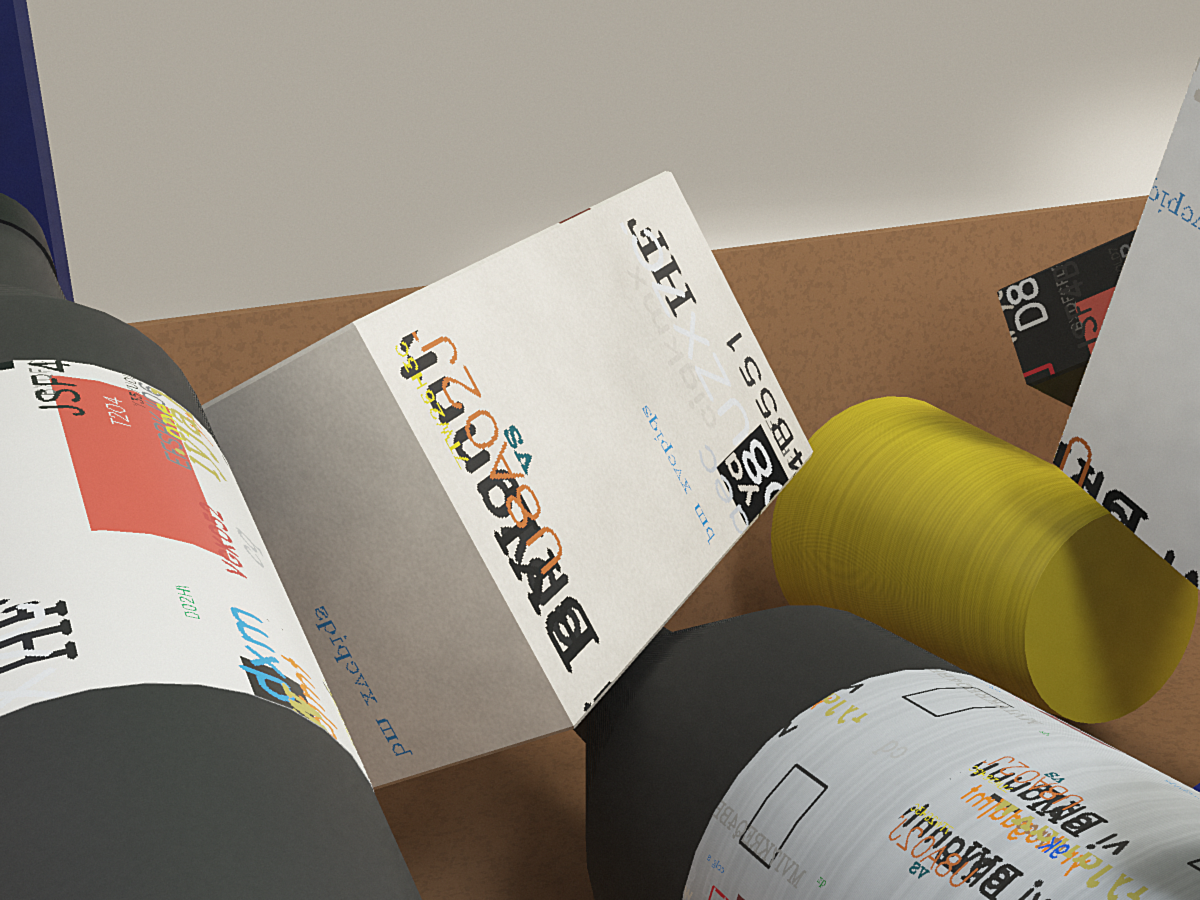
Can you measure the cup near 980,560 to the surface at 708,717?
1: 13.8 cm
2: 7.5 cm
1: 13.8 cm
Can you measure the surface at 165,509 to the box near 511,478?
1: 8.1 cm
2: 16.6 cm
1: 8.1 cm
Can you measure the surface at 1076,504 to the surface at 977,596?
1: 2.0 cm
2: 3.2 cm
2: 3.2 cm
Can you measure the surface at 687,393 to the surface at 889,364?
1: 18.3 cm
2: 5.8 cm
3: 10.3 cm
1: 18.3 cm
Camera-to-box near 511,478 range?
1: 9.0 cm
2: 41.7 cm
3: 25.0 cm
4: 15.0 cm
3: 25.0 cm
Depth to the surface at 708,717, please.
1: 5.3 cm
2: 51.0 cm
3: 24.0 cm
4: 11.3 cm
3: 24.0 cm
Relative to the camera, is the surface at 889,364 nearer than the surface at 1076,504?
1: Yes
2: No
2: No
So how far away from us is the cup near 980,560 in this picture?
1: 35.5 cm
2: 62.1 cm
1: 35.5 cm
